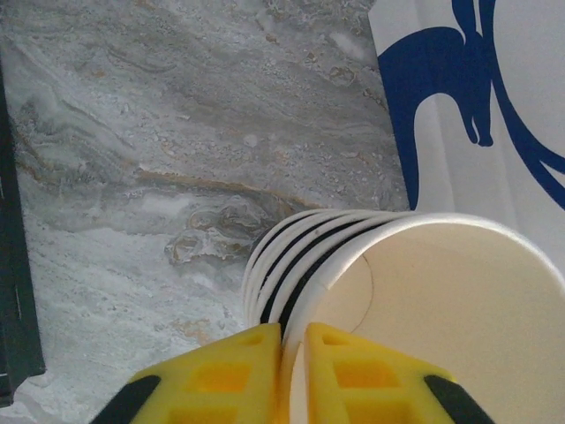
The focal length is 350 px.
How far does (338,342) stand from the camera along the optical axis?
7.8cm

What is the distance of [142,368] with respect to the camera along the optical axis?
268mm

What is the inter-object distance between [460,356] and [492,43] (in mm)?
156

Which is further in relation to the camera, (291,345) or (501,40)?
(501,40)

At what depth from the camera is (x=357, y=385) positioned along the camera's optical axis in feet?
0.232

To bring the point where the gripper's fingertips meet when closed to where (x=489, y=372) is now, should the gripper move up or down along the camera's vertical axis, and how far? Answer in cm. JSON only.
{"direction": "down", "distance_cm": 1.9}

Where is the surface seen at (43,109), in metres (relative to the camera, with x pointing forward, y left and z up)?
(0.245, 0.174, 0.073)

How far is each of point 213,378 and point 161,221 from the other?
0.686 feet

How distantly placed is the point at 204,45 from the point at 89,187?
13.7 centimetres

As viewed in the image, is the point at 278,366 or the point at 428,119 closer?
the point at 278,366

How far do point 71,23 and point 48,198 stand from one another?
12.7 cm

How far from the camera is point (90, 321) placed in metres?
0.255

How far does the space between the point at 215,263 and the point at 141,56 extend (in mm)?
165

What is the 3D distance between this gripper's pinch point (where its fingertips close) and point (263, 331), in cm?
1.4

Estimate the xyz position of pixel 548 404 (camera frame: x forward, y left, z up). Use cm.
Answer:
(10.0, -7.7, -5.6)

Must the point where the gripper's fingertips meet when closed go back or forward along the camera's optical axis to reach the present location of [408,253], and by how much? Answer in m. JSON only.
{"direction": "forward", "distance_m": 0.053}

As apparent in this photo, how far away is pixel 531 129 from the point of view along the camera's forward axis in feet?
0.552

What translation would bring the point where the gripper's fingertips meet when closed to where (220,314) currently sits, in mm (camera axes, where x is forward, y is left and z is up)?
(180, 54, -45)

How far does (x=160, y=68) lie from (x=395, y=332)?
0.240m

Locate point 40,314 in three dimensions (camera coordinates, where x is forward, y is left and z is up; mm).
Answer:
(248, 178, -73)

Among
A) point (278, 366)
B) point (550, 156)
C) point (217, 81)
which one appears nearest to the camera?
point (278, 366)

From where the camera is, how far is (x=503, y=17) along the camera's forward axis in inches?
6.61

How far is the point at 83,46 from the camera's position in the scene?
24.9 cm

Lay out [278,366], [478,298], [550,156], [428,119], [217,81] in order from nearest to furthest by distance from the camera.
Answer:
[278,366], [478,298], [550,156], [428,119], [217,81]

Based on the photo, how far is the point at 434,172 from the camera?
0.838 feet

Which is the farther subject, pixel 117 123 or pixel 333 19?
pixel 333 19

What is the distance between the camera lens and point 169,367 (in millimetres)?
66
